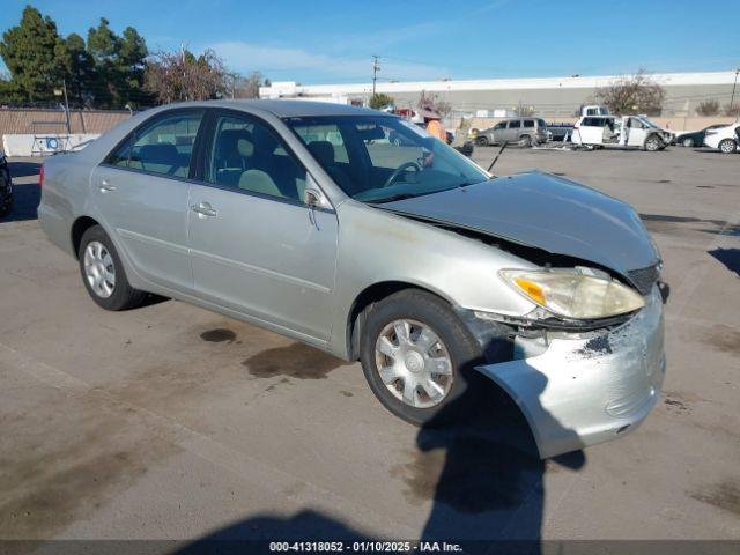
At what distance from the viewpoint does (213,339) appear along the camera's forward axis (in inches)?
173

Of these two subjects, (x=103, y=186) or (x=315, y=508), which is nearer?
(x=315, y=508)

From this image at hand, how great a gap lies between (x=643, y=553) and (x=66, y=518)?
2391 mm

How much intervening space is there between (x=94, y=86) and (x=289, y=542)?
56.7 metres

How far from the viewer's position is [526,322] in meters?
2.68

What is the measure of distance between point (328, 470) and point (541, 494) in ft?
3.27

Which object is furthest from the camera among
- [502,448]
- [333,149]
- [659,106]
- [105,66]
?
[659,106]

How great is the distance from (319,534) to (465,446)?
0.95 m

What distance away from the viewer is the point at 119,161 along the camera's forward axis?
14.9 ft

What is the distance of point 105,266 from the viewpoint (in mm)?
4742

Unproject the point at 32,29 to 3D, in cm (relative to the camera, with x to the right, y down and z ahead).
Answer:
(-2571, -1892, 4478)

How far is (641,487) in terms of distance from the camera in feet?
8.97

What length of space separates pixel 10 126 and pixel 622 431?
2803 cm

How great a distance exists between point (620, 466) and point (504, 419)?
64 centimetres

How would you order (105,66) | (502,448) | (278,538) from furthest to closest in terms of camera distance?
(105,66) → (502,448) → (278,538)

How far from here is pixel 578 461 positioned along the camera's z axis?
294 centimetres

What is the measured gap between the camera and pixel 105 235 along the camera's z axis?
464 centimetres

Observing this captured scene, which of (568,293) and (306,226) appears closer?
(568,293)

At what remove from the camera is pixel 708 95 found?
2901 inches

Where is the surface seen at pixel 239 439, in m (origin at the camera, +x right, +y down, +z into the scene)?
(-0.68, 0.85, 3.08)

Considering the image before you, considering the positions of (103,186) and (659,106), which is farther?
(659,106)

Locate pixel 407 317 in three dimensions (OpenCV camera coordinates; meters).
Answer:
(0.19, 0.20, 3.01)

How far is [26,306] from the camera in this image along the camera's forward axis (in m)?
5.02
